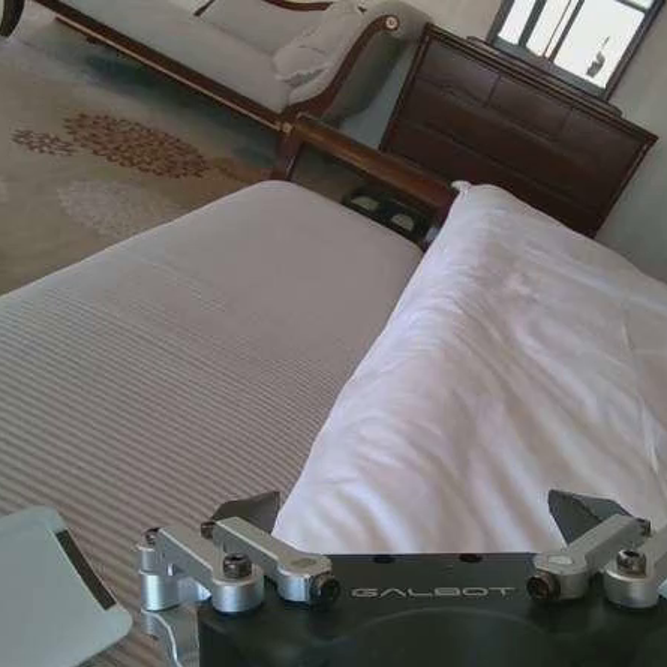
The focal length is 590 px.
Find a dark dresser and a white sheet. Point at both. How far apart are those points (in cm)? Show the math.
Dark dresser: at (478, 116), depth ≈ 276.5 cm
White sheet: at (532, 366), depth ≈ 77.7 cm
Offset across the image ≈ 120.8 cm
Depth offset = 276.5 - 77.7 = 198.8 cm
Distance = √(offset across the image² + depth offset²) = √(120.8² + 198.8²) = 232.6 cm
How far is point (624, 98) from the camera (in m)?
3.011
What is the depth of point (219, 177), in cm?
252.7
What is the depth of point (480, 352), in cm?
73.2
